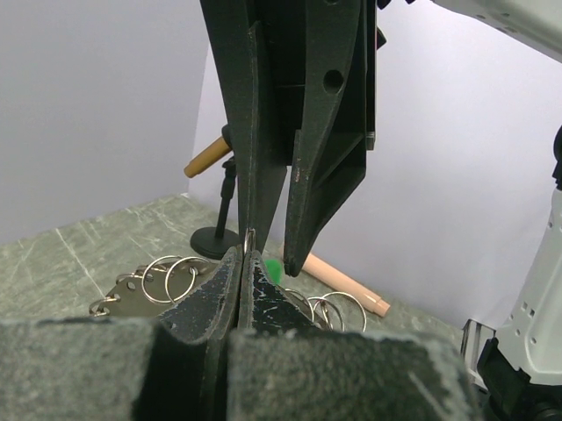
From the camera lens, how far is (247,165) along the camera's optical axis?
6.45 inches

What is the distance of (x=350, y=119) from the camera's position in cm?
18.3

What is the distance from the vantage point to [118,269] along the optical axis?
62.2 centimetres

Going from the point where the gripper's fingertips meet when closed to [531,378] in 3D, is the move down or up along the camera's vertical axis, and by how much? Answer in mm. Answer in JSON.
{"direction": "down", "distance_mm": 148}

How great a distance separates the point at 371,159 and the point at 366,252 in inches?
7.64

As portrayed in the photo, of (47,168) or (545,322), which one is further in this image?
(47,168)

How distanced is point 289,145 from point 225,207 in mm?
541

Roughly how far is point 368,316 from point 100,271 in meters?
0.462

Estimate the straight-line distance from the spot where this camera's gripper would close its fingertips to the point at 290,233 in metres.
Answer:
0.021

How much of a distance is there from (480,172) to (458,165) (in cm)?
3.6

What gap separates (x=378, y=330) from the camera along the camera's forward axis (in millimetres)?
642

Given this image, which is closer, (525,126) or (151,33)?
(525,126)

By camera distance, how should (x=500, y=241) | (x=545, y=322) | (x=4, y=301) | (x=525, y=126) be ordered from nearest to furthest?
(x=545, y=322) < (x=4, y=301) < (x=525, y=126) < (x=500, y=241)

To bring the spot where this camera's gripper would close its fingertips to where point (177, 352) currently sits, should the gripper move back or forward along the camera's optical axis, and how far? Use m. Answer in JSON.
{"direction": "back", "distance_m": 0.108}

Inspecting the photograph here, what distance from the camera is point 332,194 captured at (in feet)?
0.624

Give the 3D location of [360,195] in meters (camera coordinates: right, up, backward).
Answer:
(0.158, 0.031, -0.770)

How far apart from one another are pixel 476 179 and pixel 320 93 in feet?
1.978

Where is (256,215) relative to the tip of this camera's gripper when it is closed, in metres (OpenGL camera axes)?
(0.003, 0.016, -0.017)

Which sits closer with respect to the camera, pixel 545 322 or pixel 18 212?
pixel 545 322

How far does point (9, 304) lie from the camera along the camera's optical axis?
0.495 metres

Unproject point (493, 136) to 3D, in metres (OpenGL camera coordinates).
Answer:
(0.348, 0.122, -0.638)

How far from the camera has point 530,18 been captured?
0.836 feet

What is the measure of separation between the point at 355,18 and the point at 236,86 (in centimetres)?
5.5

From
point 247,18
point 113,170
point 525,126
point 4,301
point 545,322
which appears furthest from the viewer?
point 113,170

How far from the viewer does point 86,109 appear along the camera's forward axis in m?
0.657

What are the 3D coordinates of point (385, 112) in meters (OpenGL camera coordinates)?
(0.192, 0.180, -0.707)

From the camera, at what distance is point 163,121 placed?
0.830 metres
